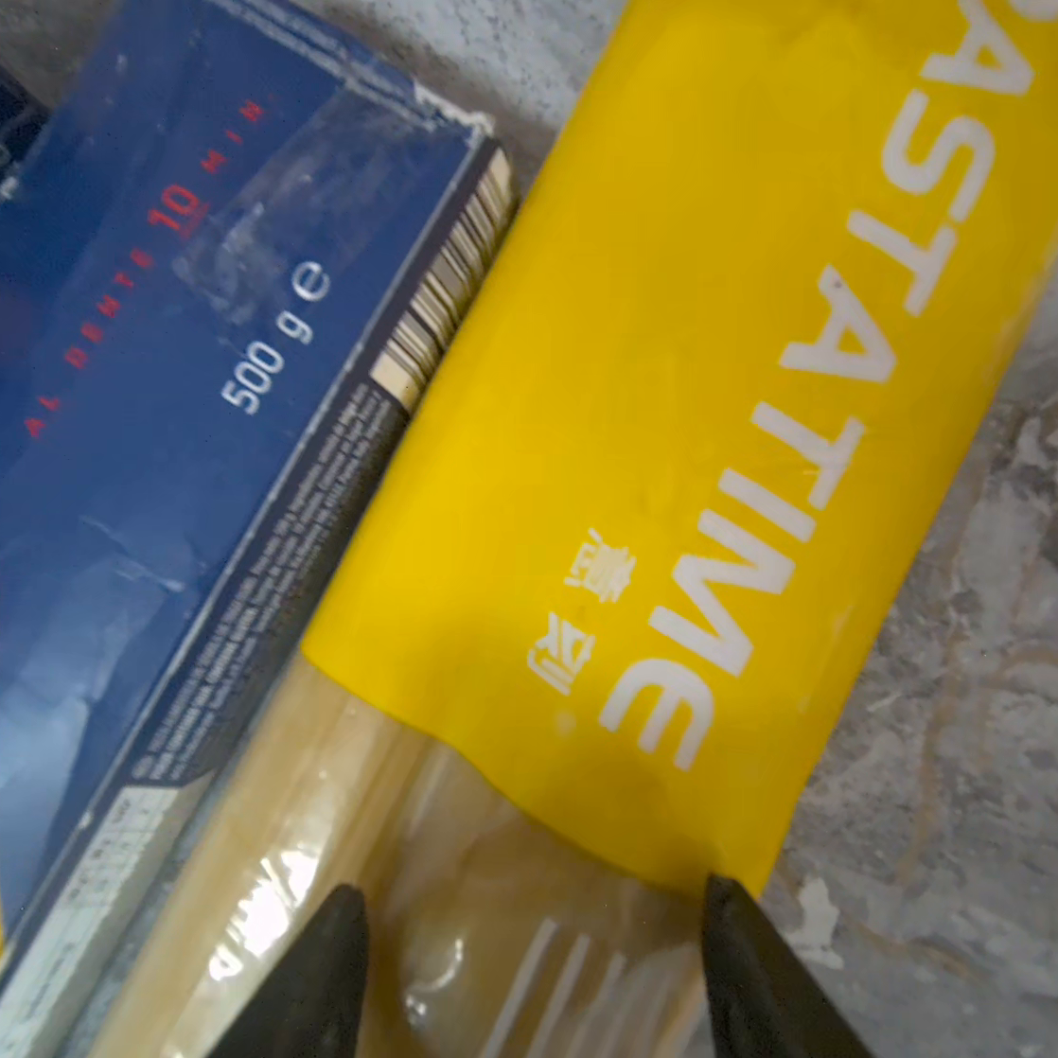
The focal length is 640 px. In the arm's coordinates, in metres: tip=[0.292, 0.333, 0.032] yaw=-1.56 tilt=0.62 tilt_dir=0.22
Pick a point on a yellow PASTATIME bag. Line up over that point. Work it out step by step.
Yellow PASTATIME bag: at (700, 394)
Where the gripper would land: (544, 922)
Error right in the image ~ 0.023 m
Error up in the image ~ 0.072 m
Image right, in the arm's axes = (cos(yaw), sin(yaw)) = (cos(-1.56), sin(-1.56)) = (0.011, -1.000)
Image up, in the arm's axes = (-sin(yaw), cos(yaw)) = (1.000, 0.011)
Move = error right * image right + error up * image up = 0.023 * (0.011, -1.000) + 0.072 * (1.000, 0.011) = (0.072, -0.022) m
New position = tip + move = (0.292, 0.333) + (0.072, -0.022) = (0.364, 0.311) m
Length of the move = sqrt(0.072**2 + (-0.022)**2) = 0.075 m
Lined up before moving (within 0.02 m)? 0.075 >= 0.02, so no
